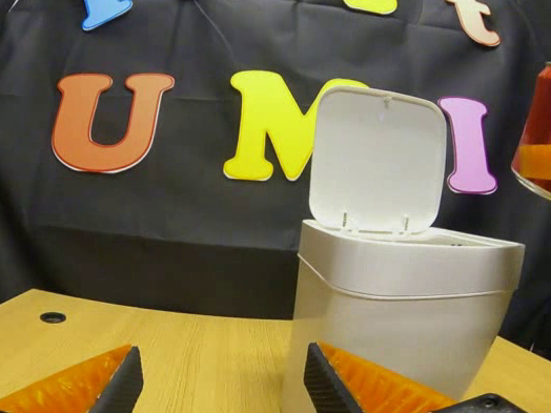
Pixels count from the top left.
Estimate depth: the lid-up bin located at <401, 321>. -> 22.4 cm.
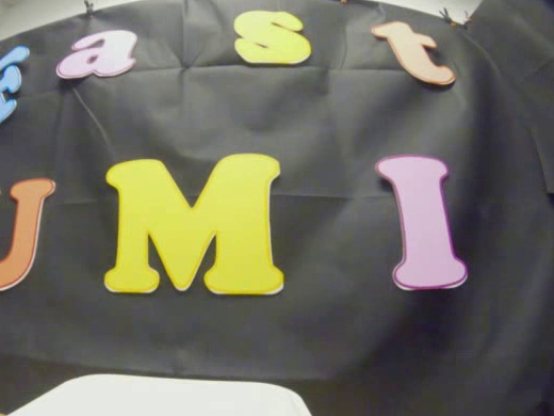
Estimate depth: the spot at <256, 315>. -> 59.7 cm.
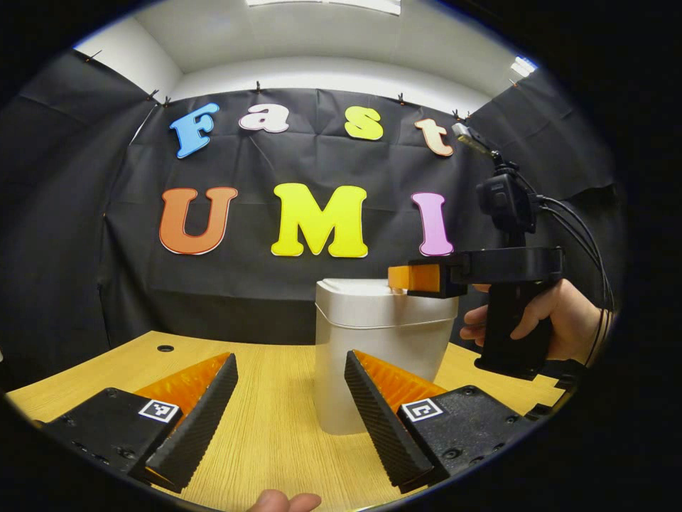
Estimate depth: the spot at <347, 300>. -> 25.6 cm.
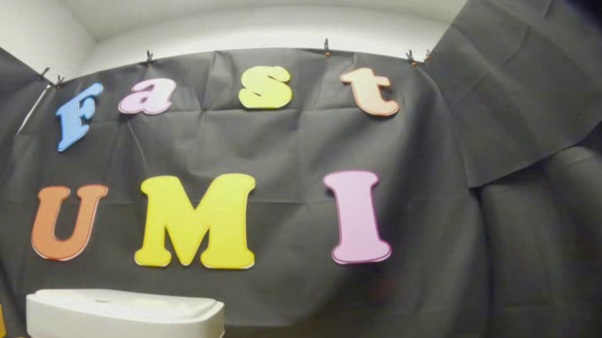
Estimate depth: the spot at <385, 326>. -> 61.5 cm.
